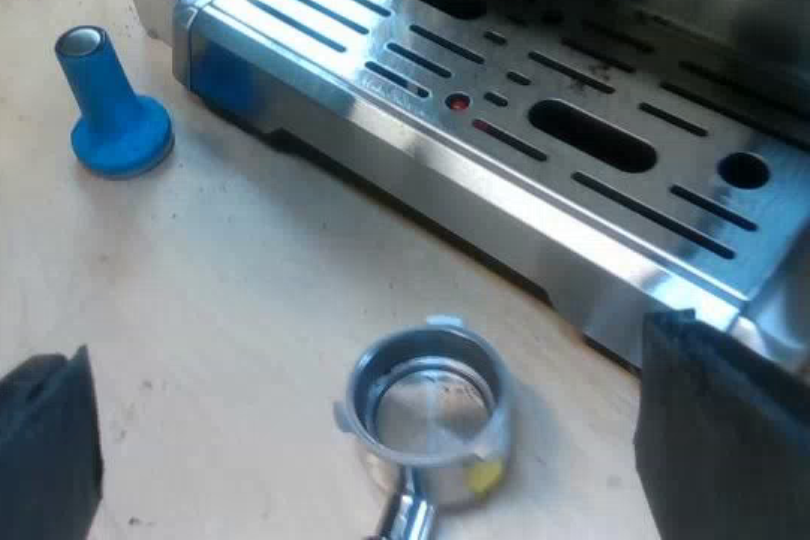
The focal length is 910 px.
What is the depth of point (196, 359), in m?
0.390
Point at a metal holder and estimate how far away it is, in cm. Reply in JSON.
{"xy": [430, 403], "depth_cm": 35.3}
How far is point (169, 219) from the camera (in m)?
0.440
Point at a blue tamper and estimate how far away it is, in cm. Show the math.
Pixel: (116, 109)
Edge pixels: (103, 29), (128, 175)
Span in pixels = sqrt((128 - 103)**2 + (175 - 29)**2) = 148 px
Actual span ~ 7.3 cm
Distance from the camera = focal length * actual span / span in pixels = 910 * 7.3 / 148 = 44.9 cm
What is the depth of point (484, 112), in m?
0.385
